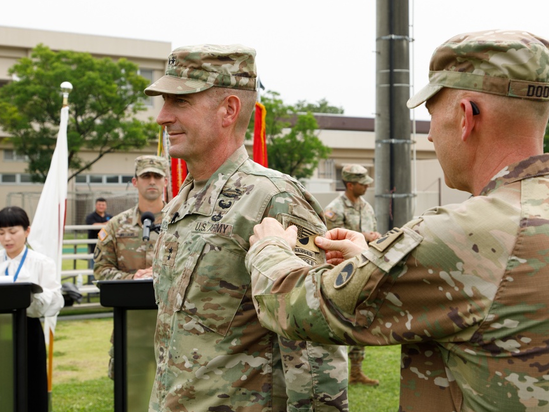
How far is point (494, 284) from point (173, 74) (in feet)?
5.45

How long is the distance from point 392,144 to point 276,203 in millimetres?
4682

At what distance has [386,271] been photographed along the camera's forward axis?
1441mm

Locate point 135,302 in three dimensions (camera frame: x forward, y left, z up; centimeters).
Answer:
(390, 86, -59)

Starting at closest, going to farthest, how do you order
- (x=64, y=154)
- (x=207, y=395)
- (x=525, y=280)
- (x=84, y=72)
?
(x=525, y=280) < (x=207, y=395) < (x=64, y=154) < (x=84, y=72)

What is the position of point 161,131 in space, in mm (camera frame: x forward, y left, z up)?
(7666, 1363, 894)

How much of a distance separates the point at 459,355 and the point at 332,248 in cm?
62

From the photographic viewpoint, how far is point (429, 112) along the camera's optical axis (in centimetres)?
169

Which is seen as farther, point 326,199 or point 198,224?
point 326,199

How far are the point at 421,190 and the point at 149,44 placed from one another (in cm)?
2018

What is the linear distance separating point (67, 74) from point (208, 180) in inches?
1181

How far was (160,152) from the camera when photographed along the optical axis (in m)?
7.52

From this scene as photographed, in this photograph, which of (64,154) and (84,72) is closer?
(64,154)

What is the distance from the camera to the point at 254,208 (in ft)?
7.91

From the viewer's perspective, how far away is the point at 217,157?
2.65m

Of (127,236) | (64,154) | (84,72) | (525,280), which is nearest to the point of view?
(525,280)

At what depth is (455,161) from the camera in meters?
1.65

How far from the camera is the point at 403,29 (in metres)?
6.57

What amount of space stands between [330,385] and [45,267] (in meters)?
3.65

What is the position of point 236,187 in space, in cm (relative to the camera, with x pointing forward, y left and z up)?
(253, 15, 7)

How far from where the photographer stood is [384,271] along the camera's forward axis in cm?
144

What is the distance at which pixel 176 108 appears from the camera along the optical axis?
2595 mm

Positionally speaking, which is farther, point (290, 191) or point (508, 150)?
point (290, 191)
